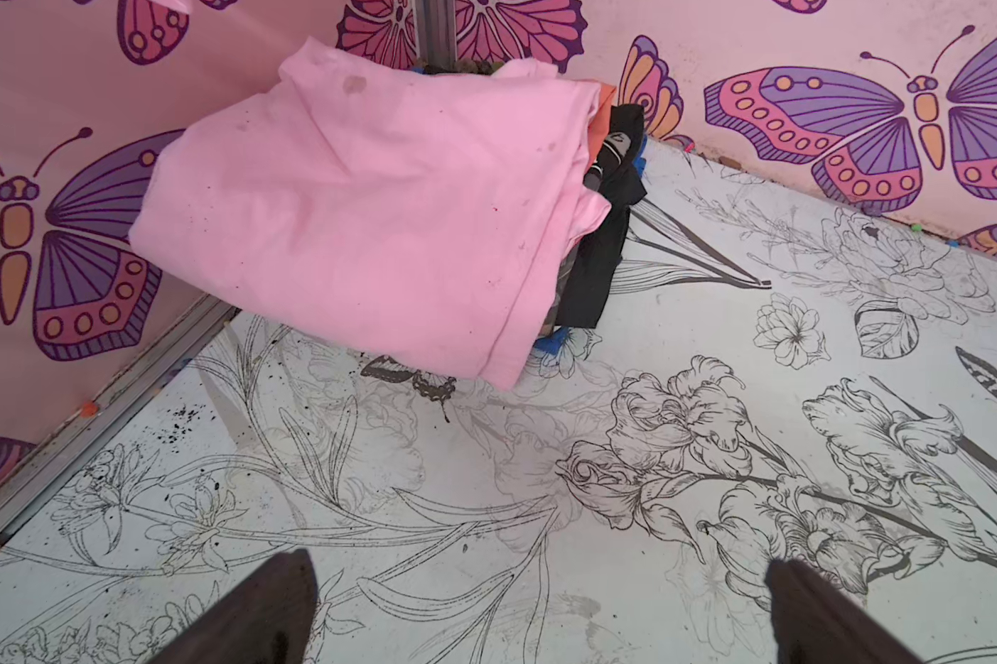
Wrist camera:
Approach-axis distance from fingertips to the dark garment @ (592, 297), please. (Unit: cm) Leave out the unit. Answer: 23.7
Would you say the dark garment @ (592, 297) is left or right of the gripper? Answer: right
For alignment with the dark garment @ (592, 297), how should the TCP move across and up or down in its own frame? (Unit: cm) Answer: right: 3.6, down: 5.3
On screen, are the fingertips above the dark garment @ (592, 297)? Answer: no
